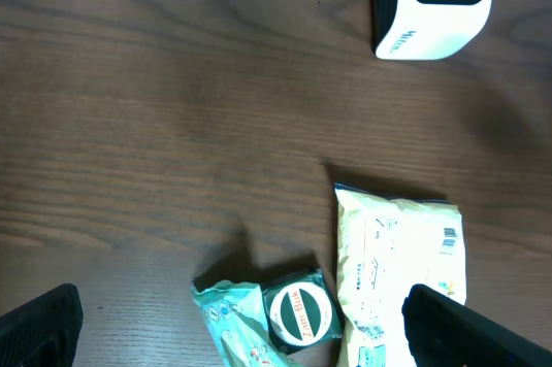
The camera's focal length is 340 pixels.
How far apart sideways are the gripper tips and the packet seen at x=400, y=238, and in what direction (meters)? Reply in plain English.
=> With respect to the gripper tips, the lateral displacement of the packet seen at x=400, y=238 is 0.134 m to the right.
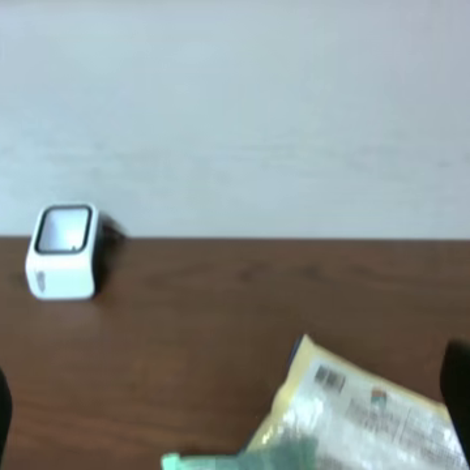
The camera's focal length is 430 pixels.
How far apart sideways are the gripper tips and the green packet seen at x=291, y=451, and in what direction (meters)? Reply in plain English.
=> With respect to the gripper tips, the lateral displacement of the green packet seen at x=291, y=451 is 0.065 m to the right.
